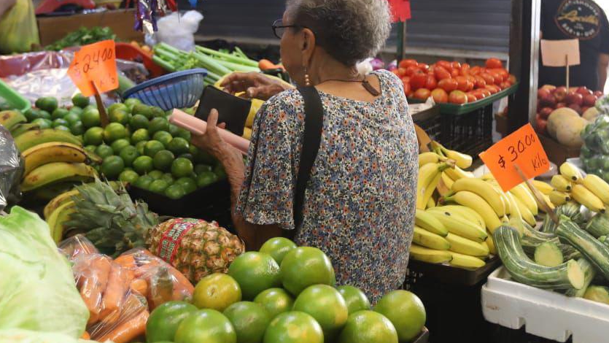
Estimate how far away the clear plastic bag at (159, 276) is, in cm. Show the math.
Endpoints: (115, 258), (191, 298)
Physical size ≈ 21.3 cm
Size in the image = √((191 - 115)² + (298 - 258)²) = 86 px
Focal length ≈ 660 px
Depth = focal length · physical size / size in the image = 660 · 21.3 / 86 = 163.5 cm
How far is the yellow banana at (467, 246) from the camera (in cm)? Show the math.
Endpoints: (446, 239), (489, 251)
Physical size ≈ 18.5 cm
Size in the image = √((489 - 446)² + (251 - 239)²) = 45 px
Depth = focal length · physical size / size in the image = 660 · 18.5 / 45 = 271.3 cm
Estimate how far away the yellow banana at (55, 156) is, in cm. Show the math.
Endpoints: (23, 162), (86, 152)
Physical size ≈ 25.3 cm
Size in the image = √((86 - 23)² + (162 - 152)²) = 64 px
Depth = focal length · physical size / size in the image = 660 · 25.3 / 64 = 260.9 cm
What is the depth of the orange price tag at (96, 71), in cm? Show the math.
Endpoints: (93, 42), (93, 95)
Physical size ≈ 25.0 cm
Size in the image = 95 - 42 = 53 px
Depth = focal length · physical size / size in the image = 660 · 25.0 / 53 = 311.3 cm
